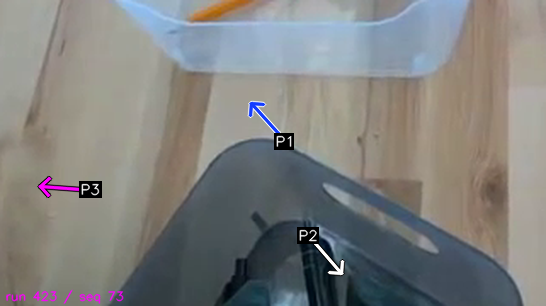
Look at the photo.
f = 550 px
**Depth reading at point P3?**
around 35.4 centimetres

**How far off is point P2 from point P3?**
around 20.4 centimetres

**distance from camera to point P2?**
around 28.8 centimetres

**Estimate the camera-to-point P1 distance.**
around 34.7 centimetres

